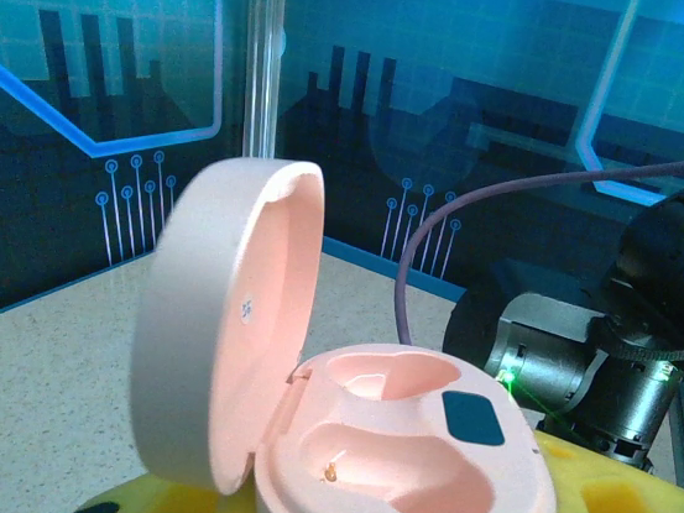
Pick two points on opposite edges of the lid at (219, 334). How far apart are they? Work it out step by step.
Real span ≈ 4.4 cm
Opposite edges: (185, 482), (260, 159)
Span in pixels = sqrt((260 - 185)^2 + (482 - 159)^2) = 332 px
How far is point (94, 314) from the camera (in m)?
0.541
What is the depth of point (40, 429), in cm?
39.8
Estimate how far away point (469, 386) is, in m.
0.086
